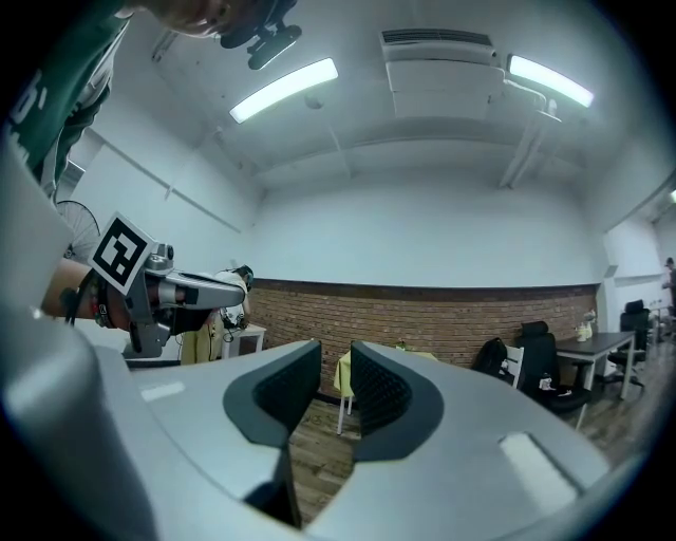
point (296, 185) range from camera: 2.57 m
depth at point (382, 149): 1.77 m
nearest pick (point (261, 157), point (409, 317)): Point (409, 317)
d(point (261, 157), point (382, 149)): 1.90 m
